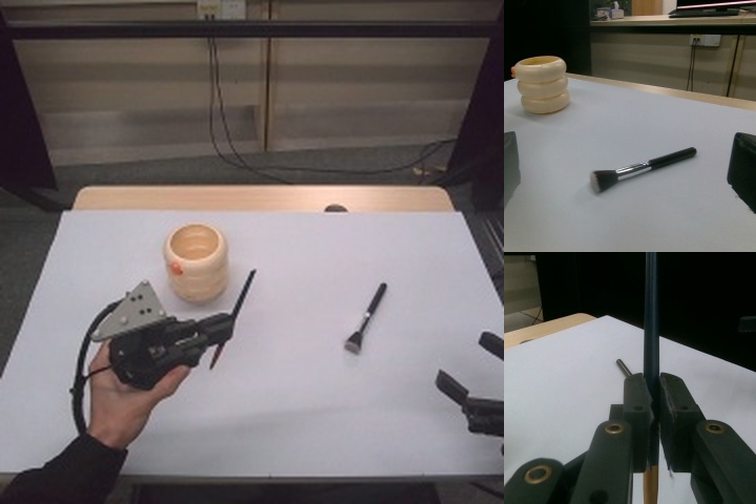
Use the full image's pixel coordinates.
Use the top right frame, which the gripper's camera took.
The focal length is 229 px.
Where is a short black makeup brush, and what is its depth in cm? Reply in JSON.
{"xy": [644, 168], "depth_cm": 27.8}
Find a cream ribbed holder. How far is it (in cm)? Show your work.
Location: (540, 83)
Edges: (518, 88), (567, 81)
Span in the image = sqrt((567 - 518)**2 + (88 - 81)**2) = 49 px
Actual span ~ 9.6 cm
Distance from the camera = focal length * actual span / span in the image = 229 * 9.6 / 49 = 44.9 cm
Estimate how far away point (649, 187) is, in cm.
26.1
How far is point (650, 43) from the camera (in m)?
1.55
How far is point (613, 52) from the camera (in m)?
1.72
